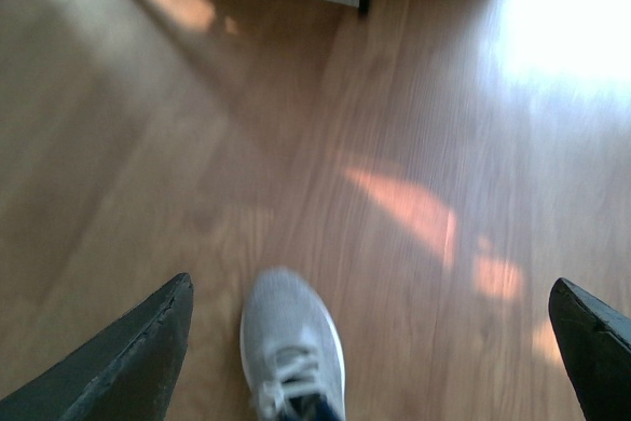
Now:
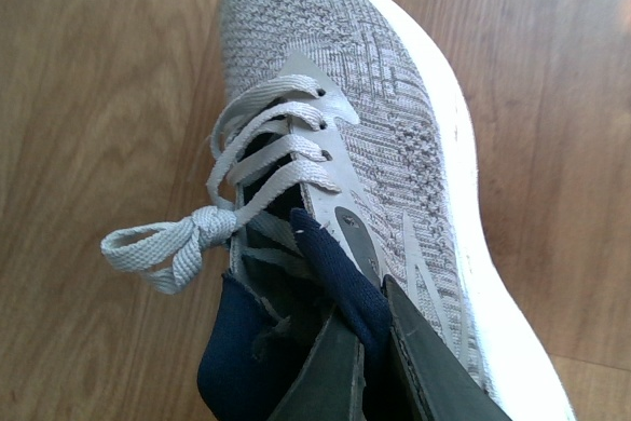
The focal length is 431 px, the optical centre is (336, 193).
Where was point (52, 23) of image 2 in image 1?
[161, 260]
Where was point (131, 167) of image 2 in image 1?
[198, 353]
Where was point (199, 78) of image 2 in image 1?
[245, 301]
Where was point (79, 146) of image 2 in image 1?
hidden
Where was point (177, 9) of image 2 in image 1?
[237, 259]
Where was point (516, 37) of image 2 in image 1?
[421, 291]
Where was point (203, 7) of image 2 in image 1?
[252, 260]
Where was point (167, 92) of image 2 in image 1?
[226, 308]
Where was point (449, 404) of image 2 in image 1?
on the gripper
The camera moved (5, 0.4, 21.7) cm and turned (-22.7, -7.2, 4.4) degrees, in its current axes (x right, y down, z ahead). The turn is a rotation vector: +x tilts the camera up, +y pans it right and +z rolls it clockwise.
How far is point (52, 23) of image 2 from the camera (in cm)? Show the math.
In image 1: (161, 260)
Lens distortion: small
Without the rotation = (161, 260) rotated by (22.7, 7.2, -4.4) degrees = (219, 98)
Shift in x = 219 − 52 = 167 px
Pixels from centre = 219 − 336 = -117 px
Depth = (focal length × move right − pixels from centre × move ahead) / shift = (431 × 5 − (-117) × 21.7) / 167 = (2155 − (-2538.9)) / 167 = 4693.9 / 167 = 28.1 cm
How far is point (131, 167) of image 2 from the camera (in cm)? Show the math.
In image 1: (198, 353)
Lens distortion: small
Without the rotation = (198, 353) rotated by (22.7, 7.2, -4.4) degrees = (268, 181)
Shift in x = 268 − 131 = 137 px
Pixels from centre = 268 − 336 = -68 px
Depth = (focal length × move right − pixels from centre × move ahead) / shift = (431 × 5 − (-68) × 21.7) / 137 = (2155 − (-1475.6)) / 137 = 3630.6 / 137 = 26.5 cm
